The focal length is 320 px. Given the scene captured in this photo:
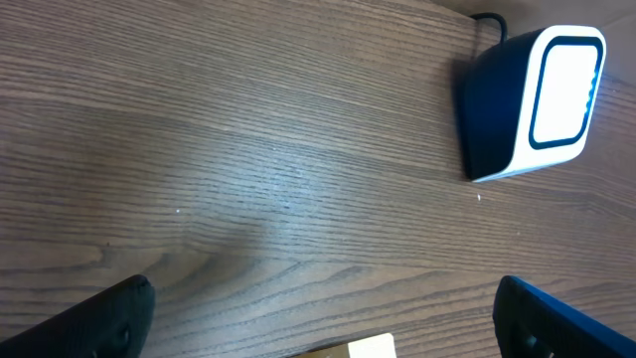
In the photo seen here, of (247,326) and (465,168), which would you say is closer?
(247,326)

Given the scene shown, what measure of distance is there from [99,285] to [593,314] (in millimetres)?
494

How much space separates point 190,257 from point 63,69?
0.143m

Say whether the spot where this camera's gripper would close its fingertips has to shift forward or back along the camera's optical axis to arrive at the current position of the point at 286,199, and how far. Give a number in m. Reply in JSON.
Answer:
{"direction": "forward", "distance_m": 0.152}

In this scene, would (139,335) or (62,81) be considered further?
(62,81)

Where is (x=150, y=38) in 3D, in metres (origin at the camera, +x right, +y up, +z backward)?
(-0.116, 0.097, -0.219)

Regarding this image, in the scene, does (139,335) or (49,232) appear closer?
(139,335)

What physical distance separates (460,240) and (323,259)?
0.462 ft

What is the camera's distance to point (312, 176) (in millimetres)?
256

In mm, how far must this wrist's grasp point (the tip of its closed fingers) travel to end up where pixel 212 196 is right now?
154

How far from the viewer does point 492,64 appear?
26.5cm

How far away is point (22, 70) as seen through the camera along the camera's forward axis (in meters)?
0.193

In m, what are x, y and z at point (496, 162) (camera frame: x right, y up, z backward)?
(0.150, 0.015, -0.272)

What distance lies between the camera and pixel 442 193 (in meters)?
0.302

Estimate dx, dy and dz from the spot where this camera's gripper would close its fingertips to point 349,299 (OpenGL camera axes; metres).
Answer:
(0.025, -0.063, -0.166)

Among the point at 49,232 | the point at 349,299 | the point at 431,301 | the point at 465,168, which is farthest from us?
the point at 465,168

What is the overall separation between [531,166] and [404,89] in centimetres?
12.4

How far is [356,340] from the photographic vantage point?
0.261m

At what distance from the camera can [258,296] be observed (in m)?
0.235

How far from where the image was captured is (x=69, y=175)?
0.198 m

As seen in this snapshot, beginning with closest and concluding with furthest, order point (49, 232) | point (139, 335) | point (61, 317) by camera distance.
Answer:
point (61, 317), point (139, 335), point (49, 232)

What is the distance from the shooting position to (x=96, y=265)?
200 millimetres

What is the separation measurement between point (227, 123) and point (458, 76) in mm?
229

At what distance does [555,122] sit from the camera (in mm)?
258

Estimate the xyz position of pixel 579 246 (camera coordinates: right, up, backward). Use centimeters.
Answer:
(30.1, -7.7, -36.9)

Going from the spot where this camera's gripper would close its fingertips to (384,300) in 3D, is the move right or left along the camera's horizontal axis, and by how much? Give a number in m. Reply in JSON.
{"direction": "right", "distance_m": 0.056}

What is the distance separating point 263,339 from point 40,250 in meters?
0.153
